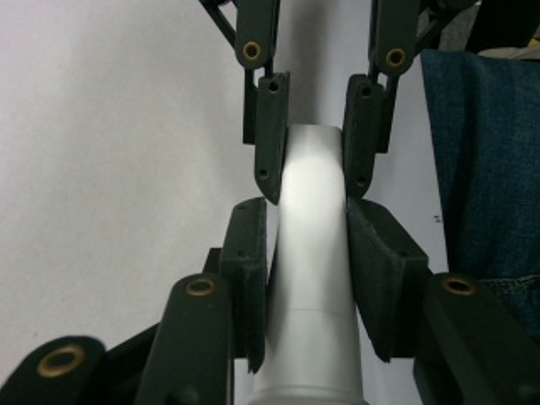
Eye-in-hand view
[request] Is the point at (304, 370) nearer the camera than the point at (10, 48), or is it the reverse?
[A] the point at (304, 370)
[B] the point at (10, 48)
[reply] A
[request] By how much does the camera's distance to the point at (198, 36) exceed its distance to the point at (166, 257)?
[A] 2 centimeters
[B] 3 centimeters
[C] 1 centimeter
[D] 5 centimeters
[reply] D
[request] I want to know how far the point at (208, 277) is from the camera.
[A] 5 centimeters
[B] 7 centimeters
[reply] B
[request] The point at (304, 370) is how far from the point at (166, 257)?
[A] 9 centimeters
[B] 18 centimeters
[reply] A
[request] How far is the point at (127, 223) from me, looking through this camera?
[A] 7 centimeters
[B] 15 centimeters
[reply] B
